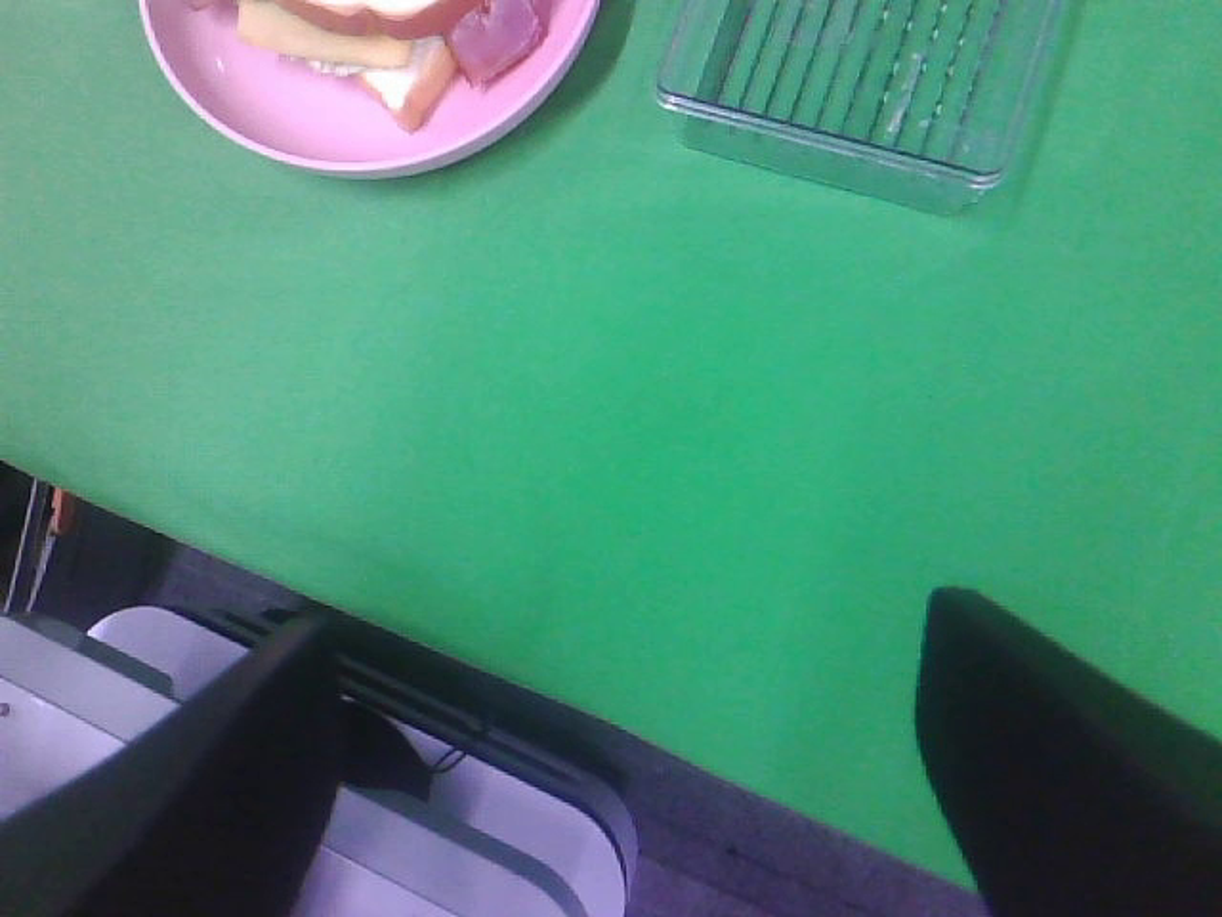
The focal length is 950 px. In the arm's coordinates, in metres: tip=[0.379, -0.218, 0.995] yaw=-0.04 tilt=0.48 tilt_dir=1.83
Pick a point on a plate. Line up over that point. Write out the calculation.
Plate: at (316, 123)
Going straight down, the gripper lands at: (692, 561)
Error right in the image ≈ -0.165 m
Error up in the image ≈ 0.189 m
Image right, in the arm's axes = (cos(yaw), sin(yaw)) = (cos(-0.04), sin(-0.04)) = (0.999, -0.040)
Image up, in the arm's axes = (-sin(yaw), cos(yaw)) = (0.040, 0.999)
Move = error right × image right + error up × image up = -0.165 × (0.999, -0.040) + 0.189 × (0.040, 0.999) = (-0.157, 0.195) m
Target = tip + move = (0.379, -0.218) + (-0.157, 0.195) = (0.222, -0.023) m
Distance to move = √((-0.157)² + 0.195²) = 0.250 m
Lined up before moving (within 0.02 m)? 0.250 ≥ 0.02, so no
